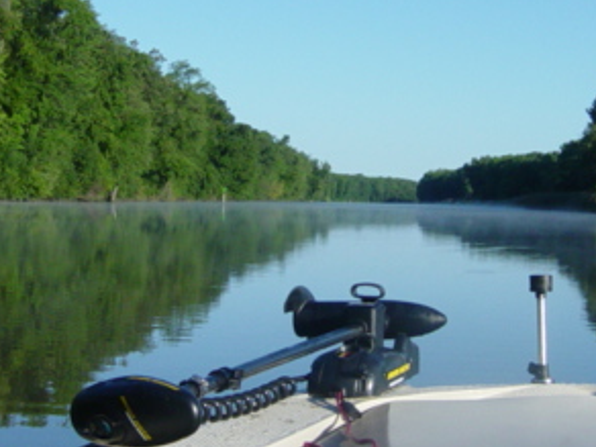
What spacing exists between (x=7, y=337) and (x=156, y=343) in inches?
42.1

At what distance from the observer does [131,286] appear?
12286 millimetres

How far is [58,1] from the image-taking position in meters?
50.3

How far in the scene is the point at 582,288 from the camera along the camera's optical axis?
13381mm

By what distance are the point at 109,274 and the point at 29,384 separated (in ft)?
22.9

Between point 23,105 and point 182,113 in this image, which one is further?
point 182,113

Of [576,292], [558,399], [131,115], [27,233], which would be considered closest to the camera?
[558,399]

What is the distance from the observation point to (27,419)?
576 centimetres

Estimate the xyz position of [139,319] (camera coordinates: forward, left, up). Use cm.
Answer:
(965, 128, -77)

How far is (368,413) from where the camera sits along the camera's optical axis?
3783mm

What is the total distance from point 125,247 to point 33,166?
32677 millimetres

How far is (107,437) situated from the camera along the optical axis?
2756 mm

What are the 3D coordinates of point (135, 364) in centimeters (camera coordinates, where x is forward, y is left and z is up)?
(745, 101, -88)

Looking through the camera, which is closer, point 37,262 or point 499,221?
point 37,262

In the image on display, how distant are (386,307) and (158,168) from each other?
61.0 meters

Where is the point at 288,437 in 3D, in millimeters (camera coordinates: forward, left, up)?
(3300, 24, -594)

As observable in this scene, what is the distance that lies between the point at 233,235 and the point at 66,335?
51.2 ft

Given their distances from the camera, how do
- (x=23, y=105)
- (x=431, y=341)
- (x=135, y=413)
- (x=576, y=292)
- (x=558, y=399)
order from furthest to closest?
(x=23, y=105), (x=576, y=292), (x=431, y=341), (x=558, y=399), (x=135, y=413)

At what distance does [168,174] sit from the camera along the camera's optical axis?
65728mm

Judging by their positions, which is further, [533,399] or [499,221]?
[499,221]

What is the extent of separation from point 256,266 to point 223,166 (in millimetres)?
61306

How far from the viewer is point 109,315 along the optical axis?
9.85m

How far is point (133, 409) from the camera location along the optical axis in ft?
8.83
